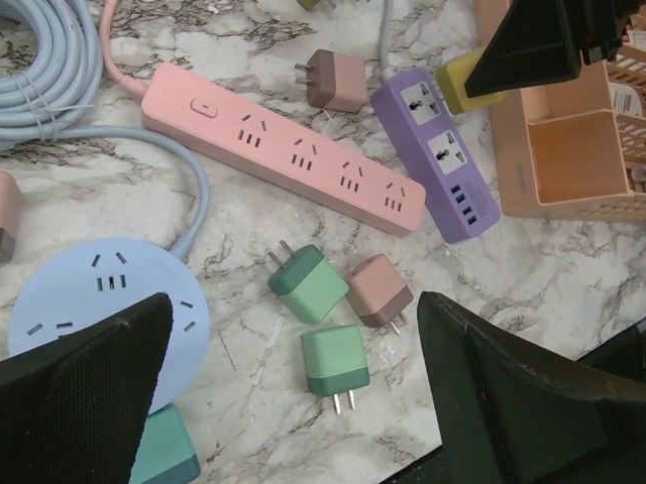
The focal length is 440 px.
<question>Of the left or right border of the picture, which does the round blue socket hub sit away from?</question>
<answer>Right</answer>
<question>If I exchange the positions of the round blue socket hub and the yellow plug at (452, 75), which way does the yellow plug at (452, 75) travel in this photo, right or left?</question>
<answer>Left</answer>
<question>Compared with the purple power strip, does the round blue socket hub need the focus ring turned more toward minimum focus?</question>
<answer>Yes</answer>
<question>True or false: from the camera, it is false that the purple power strip is right of the green plug at (307, 284)?</question>
<answer>False</answer>
<question>If a tool sweeps the purple power strip rightward in the camera image, does the purple power strip get closer to the green plug at (307, 284)?</question>
<answer>No</answer>
<question>Flicking between left and right images of a stereo camera here, which would appear to jump more: the purple power strip or the round blue socket hub?</question>
<answer>The round blue socket hub</answer>
